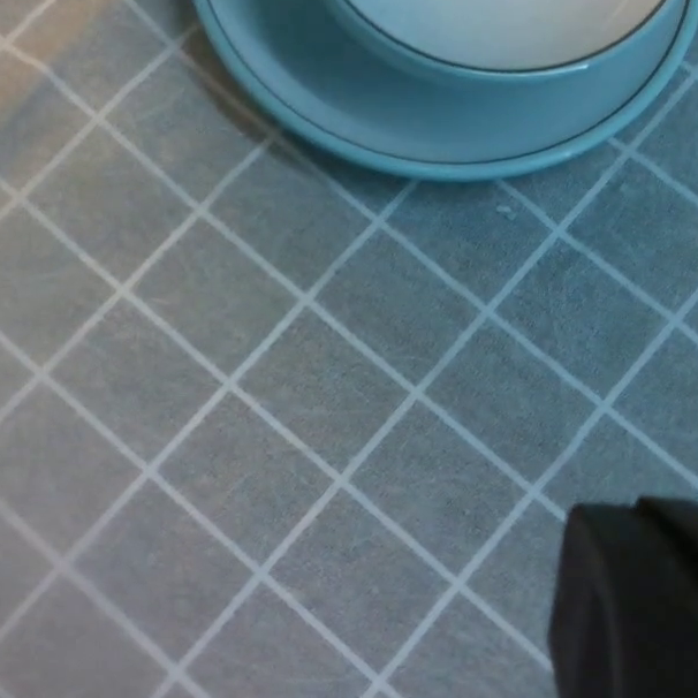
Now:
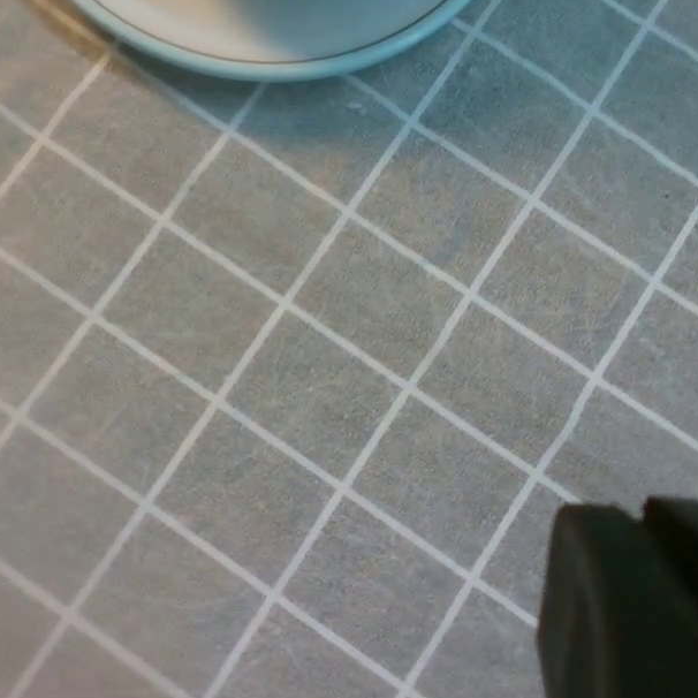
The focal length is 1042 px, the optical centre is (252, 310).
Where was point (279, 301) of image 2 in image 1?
[411, 390]
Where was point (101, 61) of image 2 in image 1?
[264, 144]
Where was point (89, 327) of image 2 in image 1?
[224, 394]
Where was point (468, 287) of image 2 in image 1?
[602, 399]
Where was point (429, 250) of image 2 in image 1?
[565, 357]
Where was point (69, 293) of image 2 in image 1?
[209, 359]
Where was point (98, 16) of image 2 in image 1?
[266, 102]
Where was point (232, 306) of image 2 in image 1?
[364, 390]
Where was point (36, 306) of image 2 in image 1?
[177, 368]
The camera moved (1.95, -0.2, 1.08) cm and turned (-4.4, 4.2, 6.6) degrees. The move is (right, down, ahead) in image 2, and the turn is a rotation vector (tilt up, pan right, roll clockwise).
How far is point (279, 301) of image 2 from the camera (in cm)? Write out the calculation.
Same point in image 1: (411, 390)
Lens distortion: small
Corrected for the turn = (411, 390) rotated by (4.4, -4.2, -6.6) degrees = (337, 295)
Shift in x = 337 - 279 = 58 px
Pixels from centre = 337 - 252 = 85 px
Depth = (focal length × move right - pixels from centre × move ahead) / shift = (1042 × 1.95 - 85 × 1.08) / 58 = (2031.9 - 91.8) / 58 = 1940.1 / 58 = 33.4 cm
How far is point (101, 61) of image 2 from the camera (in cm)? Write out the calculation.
Same point in image 1: (264, 144)
Lens distortion: small
Corrected for the turn = (264, 144) rotated by (4.4, -4.2, -6.6) degrees = (163, 65)
Shift in x = 163 - 101 = 62 px
Pixels from centre = 163 - 252 = -89 px
Depth = (focal length × move right - pixels from centre × move ahead) / shift = (1042 × 1.95 - (-89) × 1.08) / 62 = (2031.9 - (-96.12)) / 62 = 2128.02 / 62 = 34.3 cm
